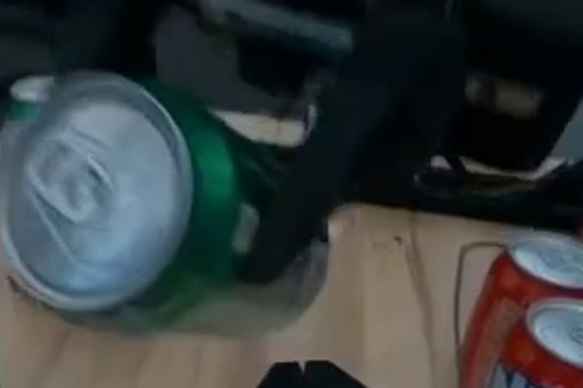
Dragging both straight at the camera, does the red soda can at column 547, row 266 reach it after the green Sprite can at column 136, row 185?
yes
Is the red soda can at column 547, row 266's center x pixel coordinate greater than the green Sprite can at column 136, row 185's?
yes
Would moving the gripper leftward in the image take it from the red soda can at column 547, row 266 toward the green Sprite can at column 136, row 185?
yes
